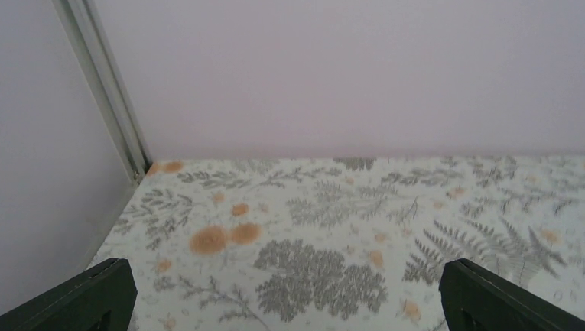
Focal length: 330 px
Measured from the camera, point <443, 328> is 27.9 cm away.
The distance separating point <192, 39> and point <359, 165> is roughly 26.9 cm.
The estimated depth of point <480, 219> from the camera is 37.0 cm.
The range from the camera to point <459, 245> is 34.5 cm.
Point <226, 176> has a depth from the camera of 45.3 cm.
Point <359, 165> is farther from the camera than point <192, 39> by 6.5 cm.
